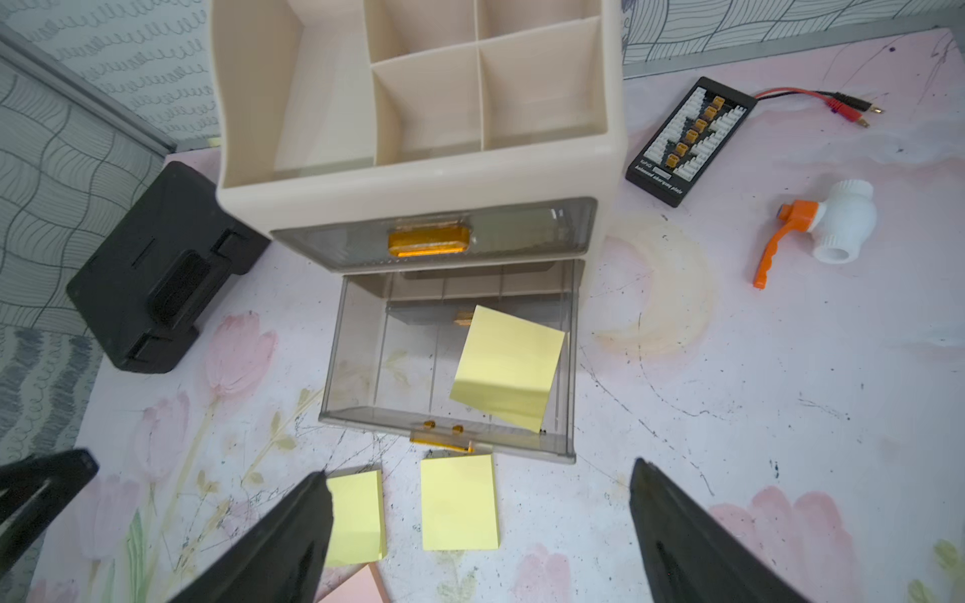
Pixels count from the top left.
### Operator question: is the orange handle @ (x=801, y=215) to the gripper's left in this view?
no

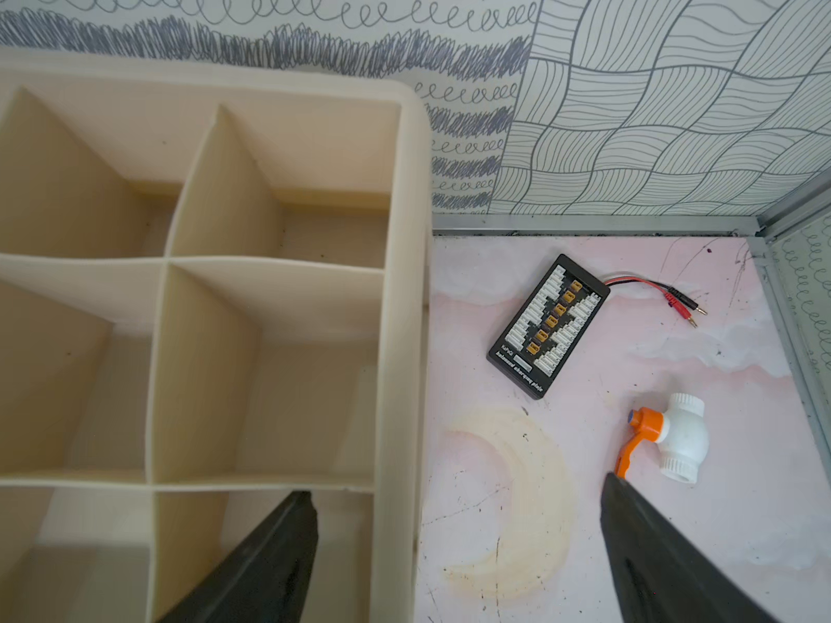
### Operator question: is the orange handle @ (x=648, y=423) to the gripper's left in this view?
no

